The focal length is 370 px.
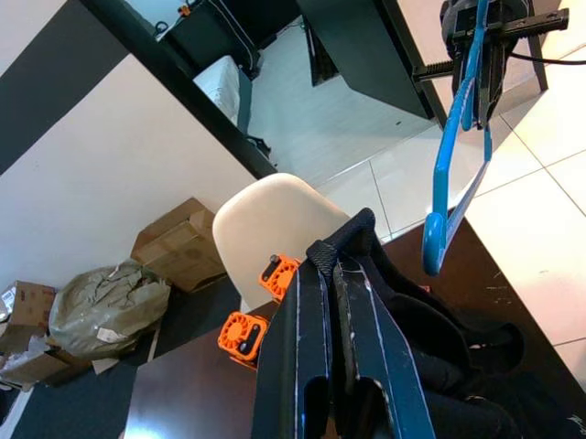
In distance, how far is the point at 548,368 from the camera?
38.6cm

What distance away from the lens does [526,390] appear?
0.365 m

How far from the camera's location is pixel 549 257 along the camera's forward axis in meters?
1.098

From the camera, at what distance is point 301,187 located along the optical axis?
0.813 meters

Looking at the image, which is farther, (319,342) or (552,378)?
(552,378)

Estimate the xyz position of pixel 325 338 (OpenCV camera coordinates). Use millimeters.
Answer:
(6, 23, 71)

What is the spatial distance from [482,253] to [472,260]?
1.7 centimetres

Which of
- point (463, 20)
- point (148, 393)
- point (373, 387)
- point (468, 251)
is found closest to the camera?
point (373, 387)

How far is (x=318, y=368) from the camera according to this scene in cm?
6.5

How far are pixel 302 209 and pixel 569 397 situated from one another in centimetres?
57.0

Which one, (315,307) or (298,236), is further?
(298,236)

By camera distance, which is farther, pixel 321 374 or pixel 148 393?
pixel 148 393

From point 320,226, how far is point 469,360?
714mm

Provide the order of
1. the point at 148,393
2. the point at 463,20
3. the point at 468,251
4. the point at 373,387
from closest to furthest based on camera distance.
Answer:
the point at 373,387, the point at 463,20, the point at 468,251, the point at 148,393

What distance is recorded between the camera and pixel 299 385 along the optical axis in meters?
0.061

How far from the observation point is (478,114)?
0.959ft

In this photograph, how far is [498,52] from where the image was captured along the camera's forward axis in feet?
0.962

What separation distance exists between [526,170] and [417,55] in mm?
597

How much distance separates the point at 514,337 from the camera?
0.409 meters

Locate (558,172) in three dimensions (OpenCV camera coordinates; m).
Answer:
(0.872, -0.149, 1.229)

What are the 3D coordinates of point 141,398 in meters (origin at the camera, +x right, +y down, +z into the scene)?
(-0.309, 0.363, 0.744)

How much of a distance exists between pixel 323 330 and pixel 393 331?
0.044ft
